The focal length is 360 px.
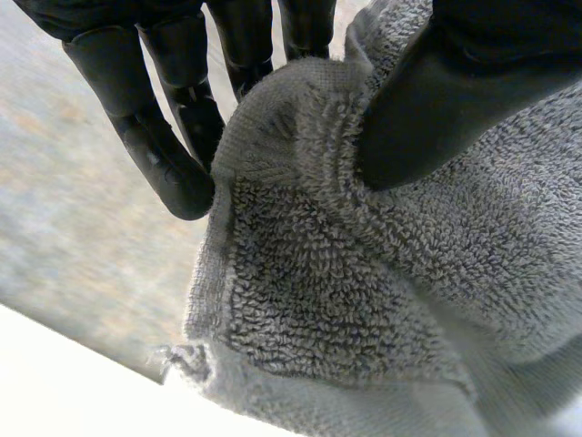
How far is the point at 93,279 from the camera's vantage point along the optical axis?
62.2cm

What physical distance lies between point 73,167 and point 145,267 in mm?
210

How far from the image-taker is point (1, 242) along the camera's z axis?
22.38 inches

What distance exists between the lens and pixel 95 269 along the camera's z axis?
622mm

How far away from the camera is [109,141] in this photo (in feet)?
2.001

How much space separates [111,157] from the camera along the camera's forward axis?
2.013 feet

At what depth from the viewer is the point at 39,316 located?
0.596 m

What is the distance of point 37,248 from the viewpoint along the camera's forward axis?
58.7 cm

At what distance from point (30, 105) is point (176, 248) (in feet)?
1.077

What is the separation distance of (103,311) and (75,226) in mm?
159

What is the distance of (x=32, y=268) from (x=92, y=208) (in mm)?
135

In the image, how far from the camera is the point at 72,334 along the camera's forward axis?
61.8 centimetres

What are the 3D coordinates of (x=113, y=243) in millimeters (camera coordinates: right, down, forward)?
(-316, 39, 629)

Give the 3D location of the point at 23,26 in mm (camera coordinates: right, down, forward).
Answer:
(-415, -301, 548)

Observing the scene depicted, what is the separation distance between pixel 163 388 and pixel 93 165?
41.6 cm

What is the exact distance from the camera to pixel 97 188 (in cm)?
61.1

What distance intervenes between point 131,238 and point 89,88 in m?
0.262

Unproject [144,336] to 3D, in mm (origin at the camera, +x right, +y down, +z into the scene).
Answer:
(-276, 215, 663)
